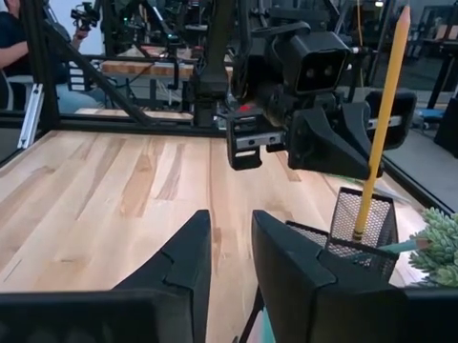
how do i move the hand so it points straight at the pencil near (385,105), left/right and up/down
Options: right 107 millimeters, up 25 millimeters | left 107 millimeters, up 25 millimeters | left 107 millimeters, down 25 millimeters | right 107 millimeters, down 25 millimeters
right 107 millimeters, up 25 millimeters

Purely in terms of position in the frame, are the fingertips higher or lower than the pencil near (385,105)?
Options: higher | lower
lower

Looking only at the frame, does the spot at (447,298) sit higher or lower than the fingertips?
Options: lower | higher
lower

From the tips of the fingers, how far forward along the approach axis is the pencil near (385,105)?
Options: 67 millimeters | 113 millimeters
113 millimeters

